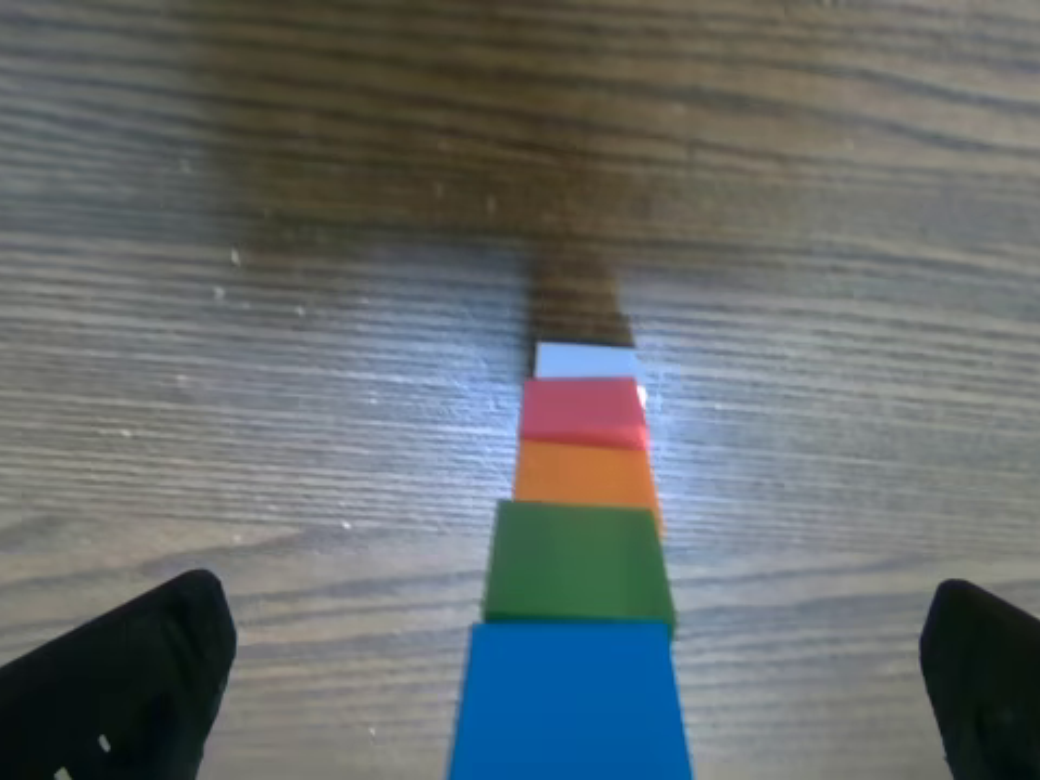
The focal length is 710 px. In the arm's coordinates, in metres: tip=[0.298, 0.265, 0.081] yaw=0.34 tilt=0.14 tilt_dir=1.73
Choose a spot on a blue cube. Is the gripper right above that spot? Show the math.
Blue cube: at (575, 698)
Going straight down, the gripper lands at: (575, 615)
Gap right in the image ≈ 0.000 m
Gap up in the image ≈ 0.003 m
Image right, in the arm's axes = (cos(yaw), sin(yaw)) = (cos(0.34), sin(0.34)) = (0.943, 0.333)
Image up, in the arm's axes = (-sin(yaw), cos(yaw)) = (-0.333, 0.943)
Move = gap right × image right + gap up × image up = 0.000 × (0.943, 0.333) + 0.003 × (-0.333, 0.943) = (-0.001, 0.003) m
Goal = tip + move = (0.298, 0.265) + (-0.001, 0.003) = (0.297, 0.268) m
Length of the move = √((-0.001)² + 0.003²) = 0.003 m
Lined up (within 0.02 m)? 0.003 < 0.02, so yes
